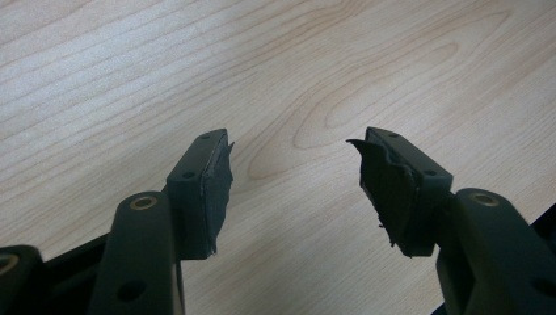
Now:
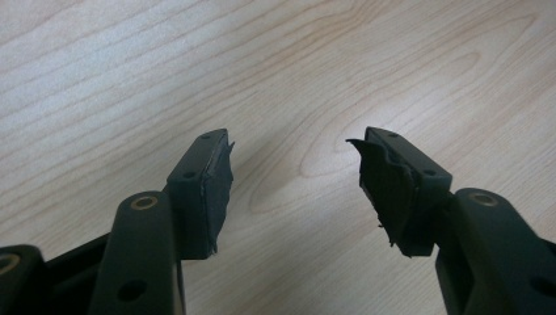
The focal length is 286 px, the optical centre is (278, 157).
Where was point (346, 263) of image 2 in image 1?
[336, 228]
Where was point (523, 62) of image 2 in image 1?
[500, 53]
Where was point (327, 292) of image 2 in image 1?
[318, 254]
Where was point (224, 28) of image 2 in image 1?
[229, 17]
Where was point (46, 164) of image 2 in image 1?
[74, 128]
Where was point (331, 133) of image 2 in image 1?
[322, 110]
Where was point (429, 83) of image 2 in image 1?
[412, 69]
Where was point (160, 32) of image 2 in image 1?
[174, 19]
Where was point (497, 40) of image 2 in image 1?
[475, 32]
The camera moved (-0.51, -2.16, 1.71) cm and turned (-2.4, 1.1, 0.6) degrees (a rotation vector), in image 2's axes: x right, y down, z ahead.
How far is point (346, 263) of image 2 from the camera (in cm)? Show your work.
In image 1: (336, 228)
Lens distortion: small
Without the rotation = (336, 228) rotated by (2.4, -1.1, -0.6) degrees = (330, 215)
Parallax in y = 215 - 263 = -48 px
Pixels from centre = 215 - 157 = 58 px
Depth = (focal length · move down - pixels from centre · move ahead) / parallax = (286 · (-2.16) - 58 · 1.71) / (-48) = (-617.76 - 99.18) / (-48) = -716.94 / (-48) = 14.9 cm
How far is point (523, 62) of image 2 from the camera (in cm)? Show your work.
In image 1: (500, 53)
Lens distortion: small
Without the rotation = (500, 53) rotated by (2.4, -1.1, -0.6) degrees = (494, 39)
Parallax in x = 494 - 523 = -29 px
Pixels from centre = 494 - 278 = 216 px
Depth = (focal length · move right - pixels from centre · move ahead) / parallax = (286 · (-0.51) - 216 · 1.71) / (-29) = (-145.86 - 369.36) / (-29) = -515.22 / (-29) = 17.8 cm
